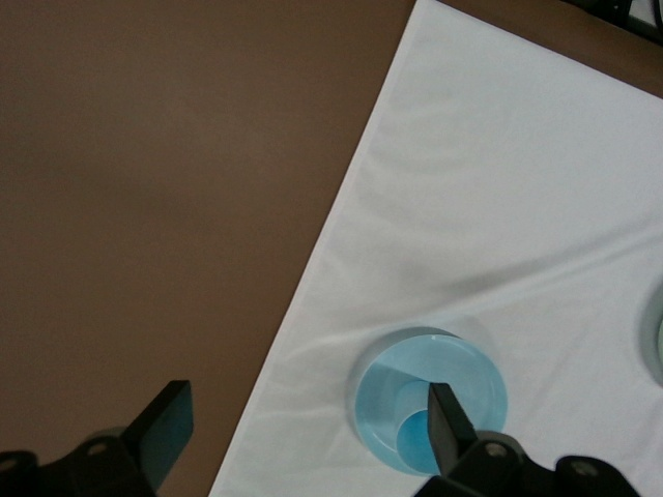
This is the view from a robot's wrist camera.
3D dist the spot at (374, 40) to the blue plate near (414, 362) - 14.6 inches.
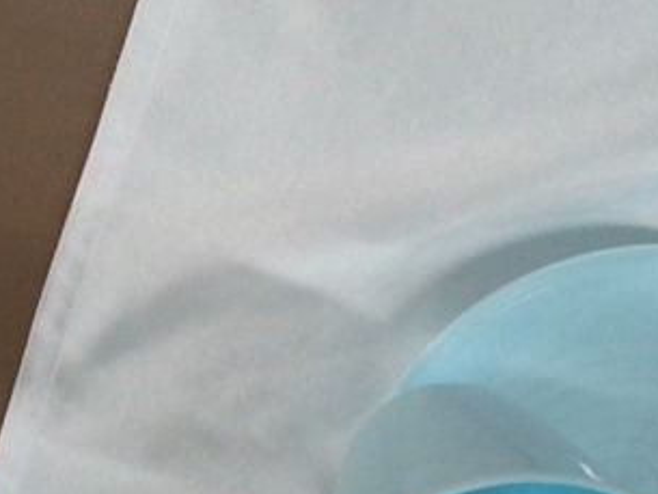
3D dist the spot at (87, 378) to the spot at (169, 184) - 2.8 inches.
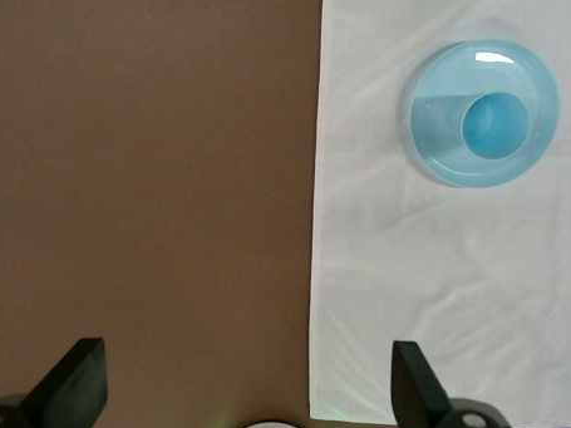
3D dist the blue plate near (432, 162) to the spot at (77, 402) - 21.9 inches.
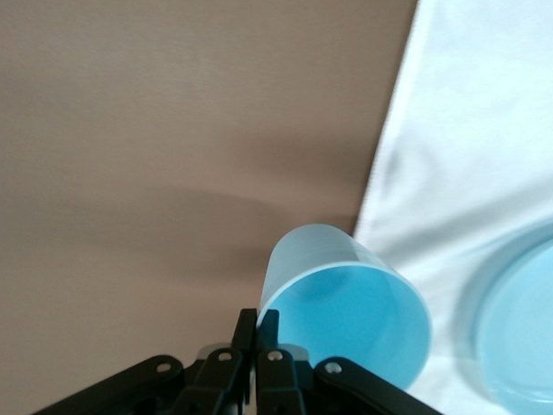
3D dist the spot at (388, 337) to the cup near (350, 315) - 1.2 inches.
